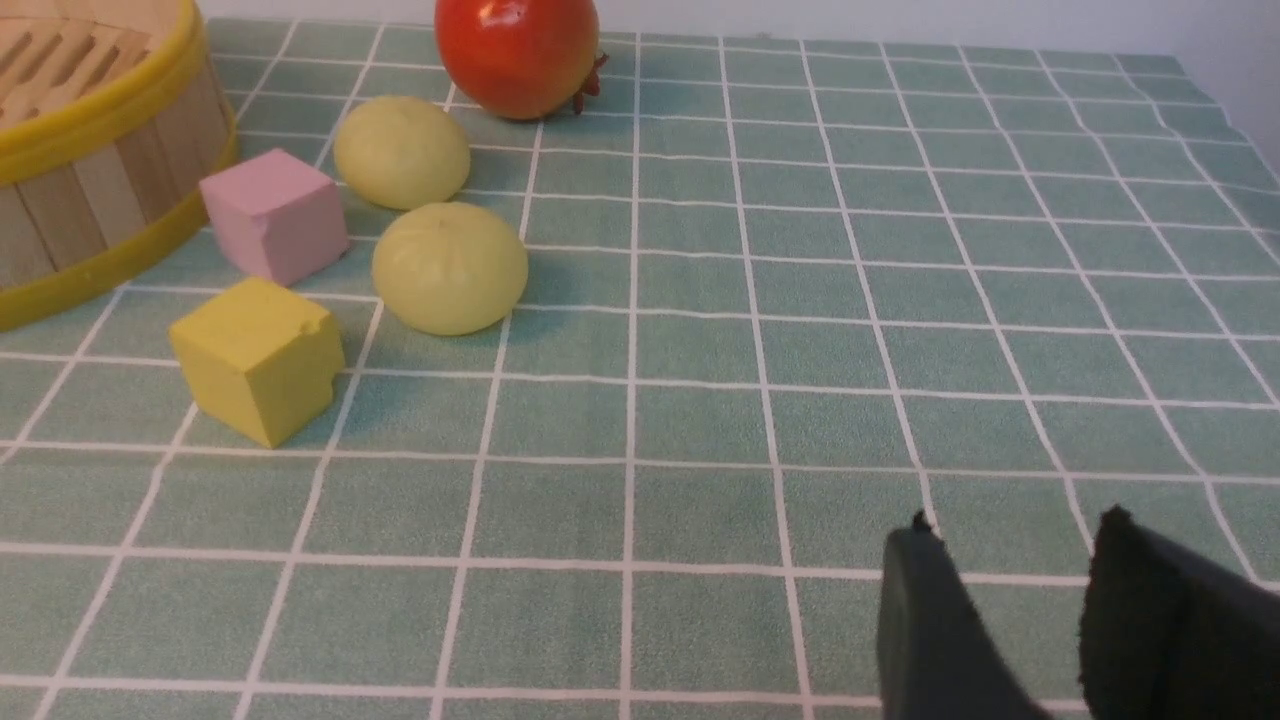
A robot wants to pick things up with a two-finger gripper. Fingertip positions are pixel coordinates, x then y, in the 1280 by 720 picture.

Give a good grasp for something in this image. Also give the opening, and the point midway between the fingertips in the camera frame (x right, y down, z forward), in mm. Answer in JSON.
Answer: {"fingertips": [[351, 302], [553, 283]], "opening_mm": 75, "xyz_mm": [-78, -32, 347]}

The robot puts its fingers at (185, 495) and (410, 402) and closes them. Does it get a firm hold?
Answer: No

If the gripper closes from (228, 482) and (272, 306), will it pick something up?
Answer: Yes

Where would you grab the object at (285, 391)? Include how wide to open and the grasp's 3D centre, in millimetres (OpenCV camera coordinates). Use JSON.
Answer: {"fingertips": [[142, 394], [393, 372]], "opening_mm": 79, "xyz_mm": [-131, 2, 307]}

